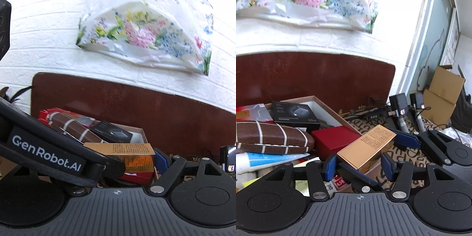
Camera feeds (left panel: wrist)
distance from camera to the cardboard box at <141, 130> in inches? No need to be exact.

Approx. 16 inches.

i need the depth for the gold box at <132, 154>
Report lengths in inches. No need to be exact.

Approx. 5 inches.

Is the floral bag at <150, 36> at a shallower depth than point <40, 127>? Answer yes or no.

No.

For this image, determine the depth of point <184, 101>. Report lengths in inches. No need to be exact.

Approx. 16 inches.

